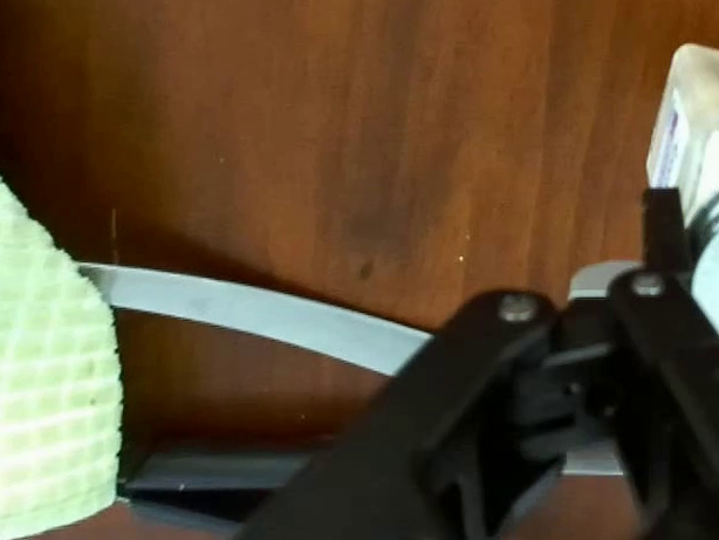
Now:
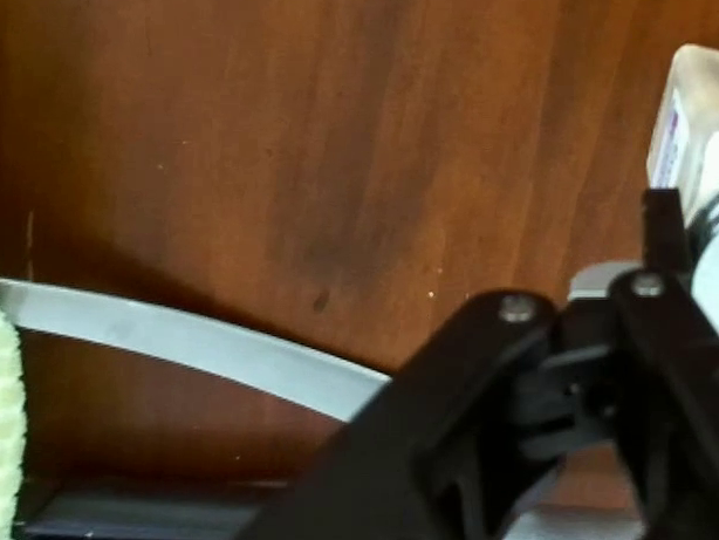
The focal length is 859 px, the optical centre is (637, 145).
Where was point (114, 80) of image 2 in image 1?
[178, 87]
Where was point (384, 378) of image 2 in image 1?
[423, 338]
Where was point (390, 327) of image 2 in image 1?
[428, 290]
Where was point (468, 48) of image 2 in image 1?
[479, 38]
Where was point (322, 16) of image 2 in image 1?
[352, 20]
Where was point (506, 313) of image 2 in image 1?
on the gripper
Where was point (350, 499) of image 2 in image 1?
on the gripper
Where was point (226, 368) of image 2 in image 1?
[288, 333]
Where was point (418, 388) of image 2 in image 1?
on the gripper
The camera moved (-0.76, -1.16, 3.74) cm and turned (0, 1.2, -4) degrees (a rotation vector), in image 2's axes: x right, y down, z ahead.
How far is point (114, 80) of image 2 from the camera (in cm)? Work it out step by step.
Match in image 1: (178, 87)
Lens distortion: small
Corrected for the turn = (178, 87) rotated by (0, -1.2, 4) degrees = (160, 53)
Parallax in x = 160 - 114 = 46 px
Pixels from centre = 160 - 637 = -477 px
Depth = (focal length × move right - pixels from centre × move ahead) / parallax = (859 × (-0.76) - (-477) × 3.74) / 46 = (-652.84 - (-1783.98)) / 46 = 1131.14 / 46 = 24.6 cm
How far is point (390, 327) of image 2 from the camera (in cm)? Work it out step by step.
Match in image 1: (428, 290)
Lens distortion: small
Corrected for the turn = (428, 290) rotated by (0, -1.2, 4) degrees = (399, 275)
Parallax in y = 275 - 327 = -52 px
Pixels from centre = 275 - 145 = 130 px
Depth = (focal length × move down - pixels from centre × move ahead) / parallax = (859 × (-1.16) - 130 × 3.74) / (-52) = (-996.44 - 486.2) / (-52) = -1482.64 / (-52) = 28.5 cm
